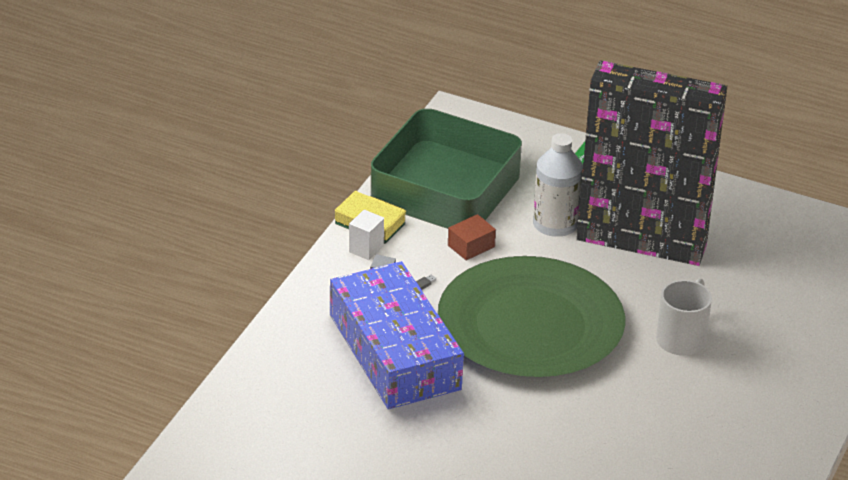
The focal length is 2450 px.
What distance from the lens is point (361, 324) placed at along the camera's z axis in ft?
11.077

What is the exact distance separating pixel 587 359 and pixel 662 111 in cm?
36.9

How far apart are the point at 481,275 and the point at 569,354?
0.660 feet

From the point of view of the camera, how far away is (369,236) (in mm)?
3569

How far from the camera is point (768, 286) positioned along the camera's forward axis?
11.736 ft

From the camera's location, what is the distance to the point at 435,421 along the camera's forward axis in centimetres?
332.6

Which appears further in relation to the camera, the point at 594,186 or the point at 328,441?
the point at 594,186

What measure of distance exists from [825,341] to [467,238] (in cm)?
53.9

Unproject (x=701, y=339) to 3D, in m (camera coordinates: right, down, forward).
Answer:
(0.391, 0.140, 3.444)

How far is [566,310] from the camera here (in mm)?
3514

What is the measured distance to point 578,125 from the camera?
515.8 cm

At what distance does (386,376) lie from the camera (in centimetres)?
331.2

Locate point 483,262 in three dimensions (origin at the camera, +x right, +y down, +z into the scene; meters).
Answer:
(0.087, 0.033, 3.568)

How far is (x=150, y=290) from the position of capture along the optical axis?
468.7 centimetres

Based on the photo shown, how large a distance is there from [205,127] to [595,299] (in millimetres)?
1768

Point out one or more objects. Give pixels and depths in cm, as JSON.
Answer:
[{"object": "block", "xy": [366, 235], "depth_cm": 357.0}, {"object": "box", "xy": [396, 335], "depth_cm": 336.0}]

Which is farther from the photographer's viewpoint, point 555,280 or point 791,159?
point 791,159

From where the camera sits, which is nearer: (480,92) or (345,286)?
(345,286)
